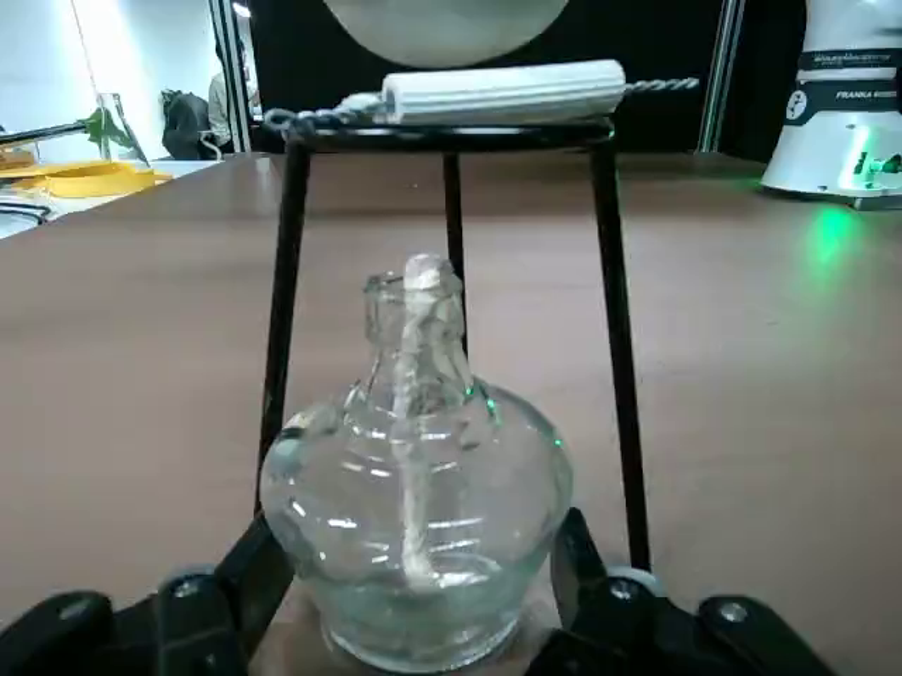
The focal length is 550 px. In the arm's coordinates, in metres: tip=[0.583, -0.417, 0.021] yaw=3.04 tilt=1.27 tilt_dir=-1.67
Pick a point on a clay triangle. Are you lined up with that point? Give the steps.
Clay triangle: pixel (501, 95)
Going straight down, the gripper lands at: (424, 523)
Offset right in the picture ≈ 0.021 m
Offset up in the picture ≈ 0.009 m
Picture right, in the arm's axes = (cos(yaw), sin(yaw)) = (cos(3.04), sin(3.04)) = (-0.995, 0.101)
Picture up, in the arm's axes = (-sin(yaw), cos(yaw)) = (-0.101, -0.995)
Move = offset right · picture right + offset up · picture up = 0.021 · (-0.995, 0.101) + 0.009 · (-0.101, -0.995) = (-0.022, -0.007) m
New position = tip + move = (0.583, -0.417) + (-0.022, -0.007) = (0.561, -0.424) m
Distance to move = √((-0.022)² + (-0.007)²) = 0.023 m
Lined up (within 0.02 m)? 0.023 ≥ 0.02, so no
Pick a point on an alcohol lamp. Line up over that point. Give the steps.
Alcohol lamp: pixel (417, 495)
Going straight down, the gripper lands at: (424, 523)
Offset right in the picture ≈ 0.002 m
Offset up in the picture ≈ -0.028 m, after correcting for the viewing angle (in raw pixels, the point is above the landing spot)
Picture right, in the arm's axes = (cos(yaw), sin(yaw)) = (cos(3.04), sin(3.04)) = (-0.995, 0.101)
Picture up, in the arm's axes = (-sin(yaw), cos(yaw)) = (-0.101, -0.995)
Move = offset right · picture right + offset up · picture up = 0.002 · (-0.995, 0.101) + (-0.028) · (-0.101, -0.995) = (0.001, 0.028) m
New position = tip + move = (0.583, -0.417) + (0.001, 0.028) = (0.584, -0.389) m
Distance to move = √(0.001² + 0.028²) = 0.028 m
Lined up before the move (within 0.02 m)? 0.028 ≥ 0.02, so no
